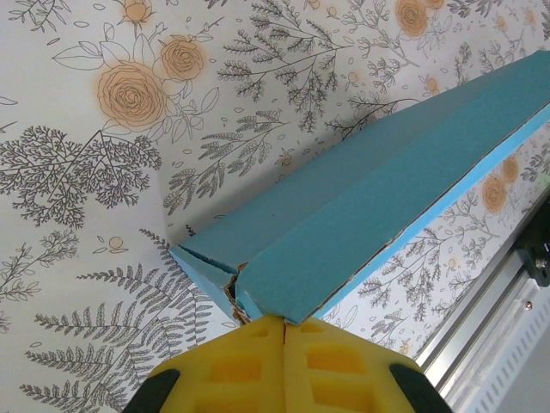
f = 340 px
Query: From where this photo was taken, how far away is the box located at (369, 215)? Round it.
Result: Close to 0.12 metres.
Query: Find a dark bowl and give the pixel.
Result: I can't see the dark bowl here.
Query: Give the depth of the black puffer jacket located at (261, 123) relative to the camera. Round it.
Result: No black puffer jacket in view, so I can't say.
